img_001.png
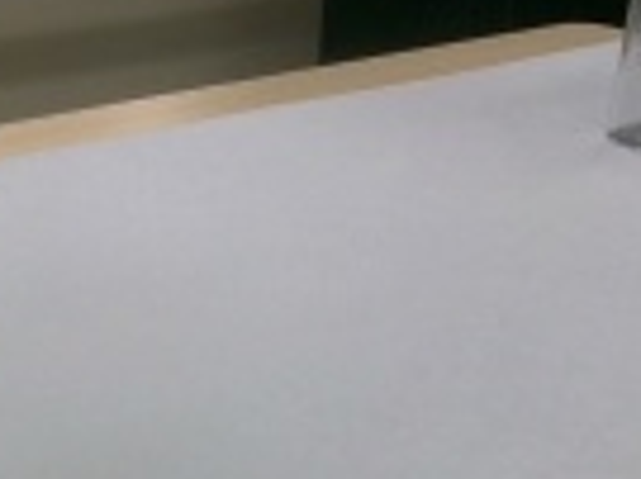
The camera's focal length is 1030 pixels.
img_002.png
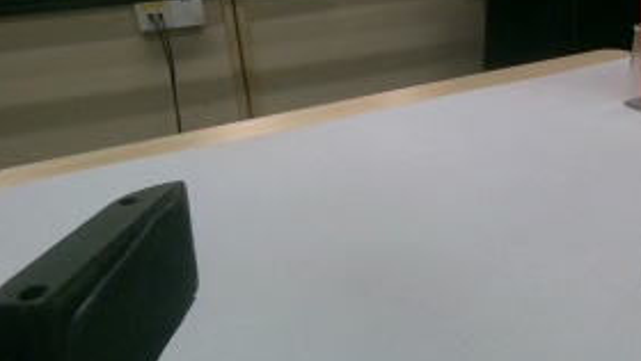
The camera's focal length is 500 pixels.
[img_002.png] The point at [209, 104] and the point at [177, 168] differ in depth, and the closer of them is the point at [177, 168].
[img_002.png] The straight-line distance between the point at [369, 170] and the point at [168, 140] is 23 centimeters.
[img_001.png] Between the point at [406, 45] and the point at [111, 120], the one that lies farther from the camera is the point at [406, 45].
